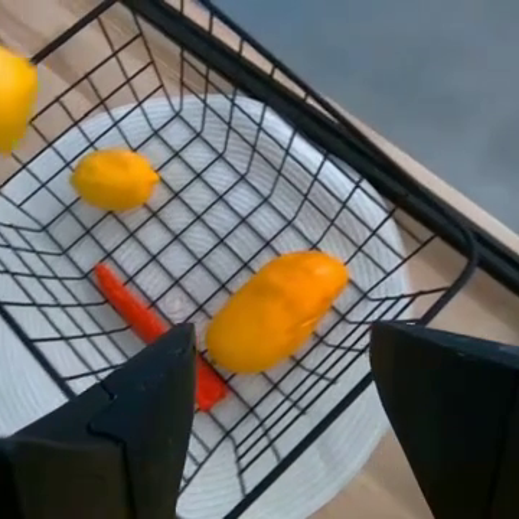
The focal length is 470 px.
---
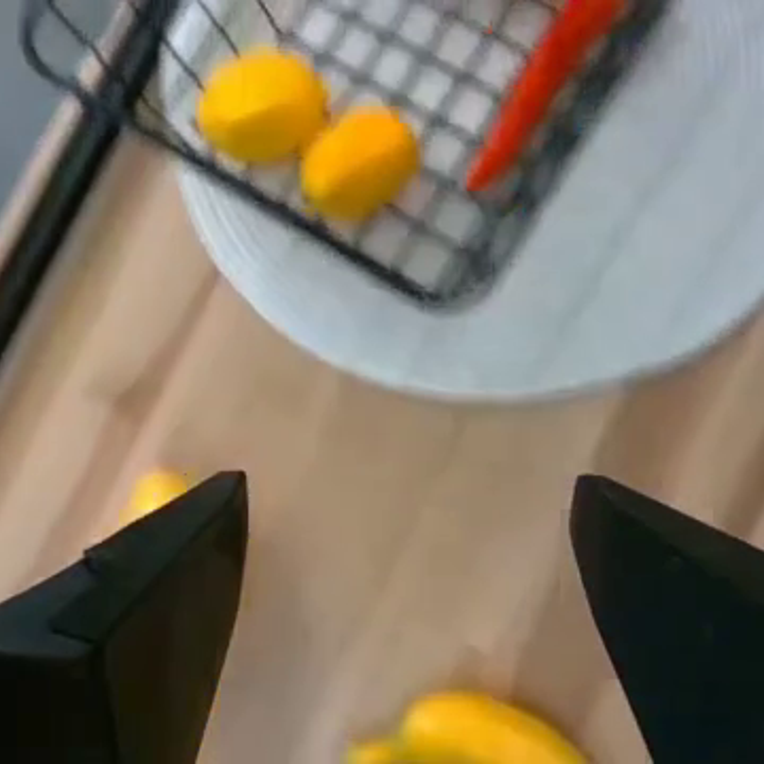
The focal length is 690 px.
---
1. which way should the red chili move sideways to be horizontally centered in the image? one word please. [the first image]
right
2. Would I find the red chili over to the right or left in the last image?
right
